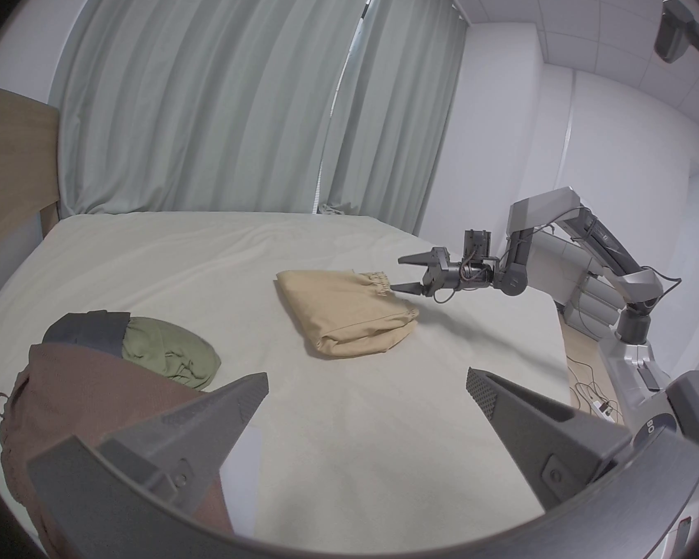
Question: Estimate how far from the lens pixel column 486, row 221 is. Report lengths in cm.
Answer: 180.4

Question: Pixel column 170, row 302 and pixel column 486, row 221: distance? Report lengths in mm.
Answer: 2314

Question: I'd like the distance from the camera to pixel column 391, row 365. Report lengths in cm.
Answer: 33.3

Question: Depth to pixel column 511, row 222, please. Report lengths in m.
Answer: 0.340

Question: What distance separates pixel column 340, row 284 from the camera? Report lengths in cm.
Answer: 47.0

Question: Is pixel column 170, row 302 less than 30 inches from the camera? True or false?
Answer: true

